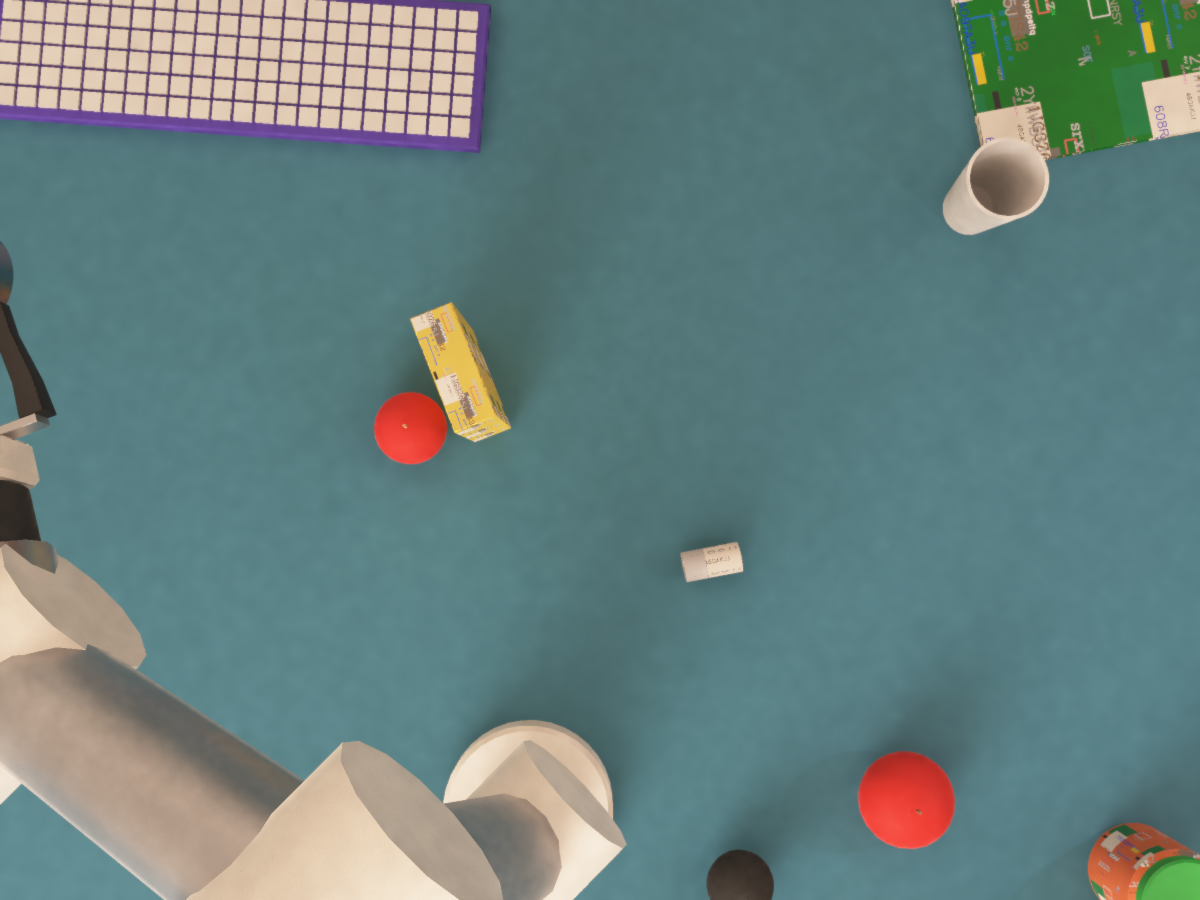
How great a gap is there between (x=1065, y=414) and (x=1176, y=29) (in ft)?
1.161

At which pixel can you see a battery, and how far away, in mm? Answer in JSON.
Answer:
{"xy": [712, 562], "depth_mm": 1086}

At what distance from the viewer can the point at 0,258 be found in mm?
861

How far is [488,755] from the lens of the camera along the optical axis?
1.071 meters

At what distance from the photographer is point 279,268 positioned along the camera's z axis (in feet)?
3.680

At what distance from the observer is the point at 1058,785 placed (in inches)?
43.51

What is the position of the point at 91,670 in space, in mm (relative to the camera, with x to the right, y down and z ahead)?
(-284, 123, 709)

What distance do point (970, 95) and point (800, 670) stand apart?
530mm

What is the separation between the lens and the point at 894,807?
1035mm

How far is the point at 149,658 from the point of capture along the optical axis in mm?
1108

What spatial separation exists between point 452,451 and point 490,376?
2.93 inches

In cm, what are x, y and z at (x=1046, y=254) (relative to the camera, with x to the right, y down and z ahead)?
(39.5, -17.3, 112.3)

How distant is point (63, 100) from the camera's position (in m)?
1.110

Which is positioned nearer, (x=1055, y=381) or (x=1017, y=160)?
(x=1017, y=160)

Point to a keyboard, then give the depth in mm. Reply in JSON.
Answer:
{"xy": [252, 68], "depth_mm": 1111}

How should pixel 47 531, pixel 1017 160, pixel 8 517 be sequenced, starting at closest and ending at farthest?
pixel 8 517 < pixel 1017 160 < pixel 47 531

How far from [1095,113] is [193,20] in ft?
2.612

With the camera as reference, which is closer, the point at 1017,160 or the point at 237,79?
the point at 1017,160

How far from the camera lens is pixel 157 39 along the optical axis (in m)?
1.112
